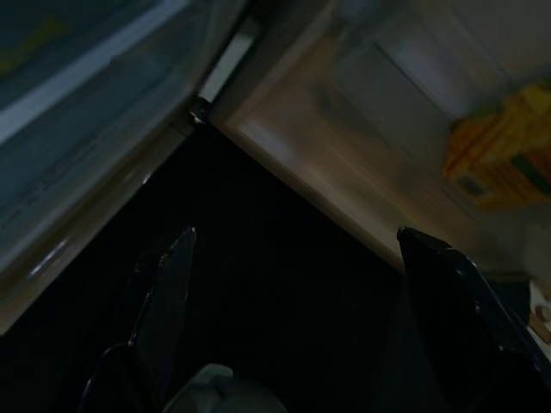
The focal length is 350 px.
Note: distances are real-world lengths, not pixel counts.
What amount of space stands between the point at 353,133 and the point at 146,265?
0.378 meters

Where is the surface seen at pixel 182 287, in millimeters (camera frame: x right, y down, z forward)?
(-26, 23, 97)

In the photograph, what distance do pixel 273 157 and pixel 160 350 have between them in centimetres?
39.9

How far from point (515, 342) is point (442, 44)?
0.367 meters

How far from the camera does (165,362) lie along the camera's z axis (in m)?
0.079

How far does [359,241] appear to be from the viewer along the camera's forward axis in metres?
0.500

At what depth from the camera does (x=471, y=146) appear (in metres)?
0.359

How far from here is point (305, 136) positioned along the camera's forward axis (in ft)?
1.451

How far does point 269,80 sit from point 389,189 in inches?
8.13

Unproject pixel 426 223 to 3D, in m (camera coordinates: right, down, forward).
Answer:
(0.201, 0.024, 0.473)

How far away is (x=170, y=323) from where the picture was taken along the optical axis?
8.3 cm

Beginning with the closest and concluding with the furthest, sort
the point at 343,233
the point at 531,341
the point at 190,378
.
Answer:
the point at 531,341, the point at 190,378, the point at 343,233

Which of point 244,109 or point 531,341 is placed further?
point 244,109

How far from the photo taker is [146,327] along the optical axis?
7.0cm

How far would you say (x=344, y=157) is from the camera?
1.466ft

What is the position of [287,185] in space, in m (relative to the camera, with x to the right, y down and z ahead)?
(0.013, -0.028, 0.475)

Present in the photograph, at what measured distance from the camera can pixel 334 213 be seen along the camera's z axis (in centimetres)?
48.6

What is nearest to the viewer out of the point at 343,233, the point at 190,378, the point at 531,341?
the point at 531,341

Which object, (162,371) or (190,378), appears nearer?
(162,371)

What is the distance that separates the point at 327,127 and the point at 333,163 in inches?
2.00

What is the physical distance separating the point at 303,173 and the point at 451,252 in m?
0.383

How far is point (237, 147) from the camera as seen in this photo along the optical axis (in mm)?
465
